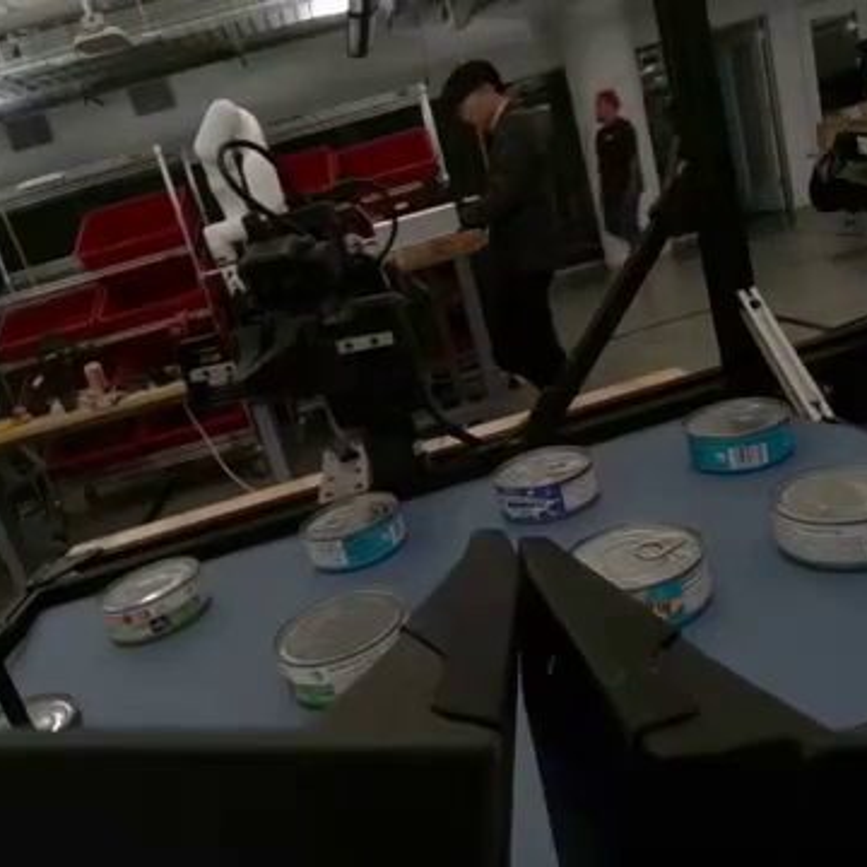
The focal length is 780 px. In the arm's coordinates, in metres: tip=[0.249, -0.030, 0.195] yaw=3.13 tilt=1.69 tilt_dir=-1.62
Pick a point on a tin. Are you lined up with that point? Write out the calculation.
Tin: pixel (646, 557)
Where the gripper would land, going straight down: below the picture
Gap right in the picture ≈ 0.066 m
Gap up in the picture ≈ 0.334 m
Picture right, in the arm's axes = (cos(yaw), sin(yaw)) = (cos(3.13), sin(3.13)) = (-1.000, 0.012)
Picture up, in the arm's axes = (-sin(yaw), cos(yaw)) = (-0.012, -1.000)
Move = gap right × picture right + gap up × picture up = 0.066 × (-1.000, 0.012) + 0.334 × (-0.012, -1.000) = (-0.070, -0.333) m
Target = tip + move = (0.249, -0.030) + (-0.070, -0.333) = (0.179, -0.363) m
Distance to move = √((-0.070)² + (-0.333)²) = 0.340 m
Lined up (within 0.02 m)? 0.340 ≥ 0.02, so no
